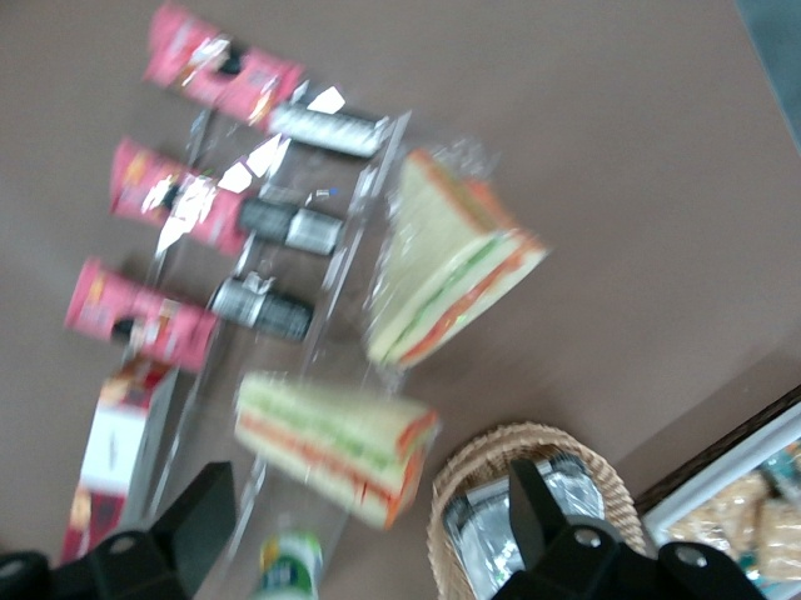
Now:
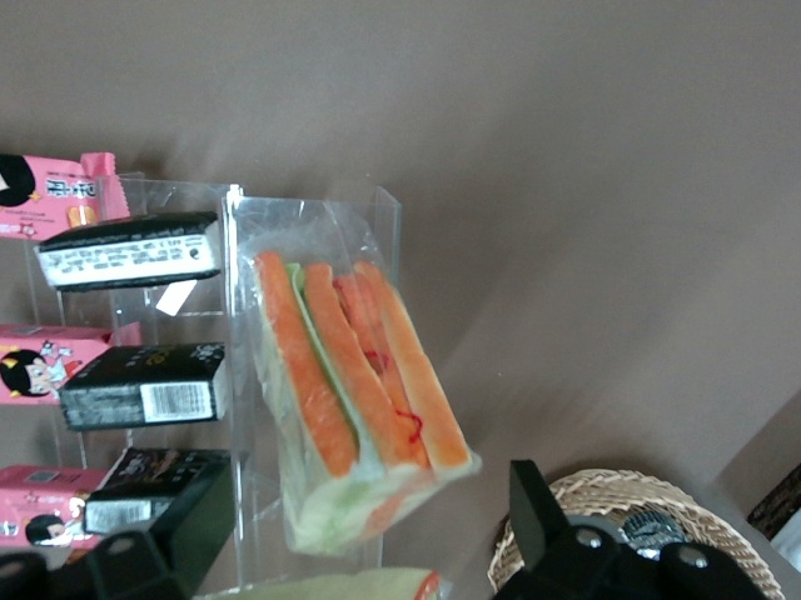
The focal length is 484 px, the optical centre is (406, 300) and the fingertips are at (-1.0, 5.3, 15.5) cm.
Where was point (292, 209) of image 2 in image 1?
[430, 128]
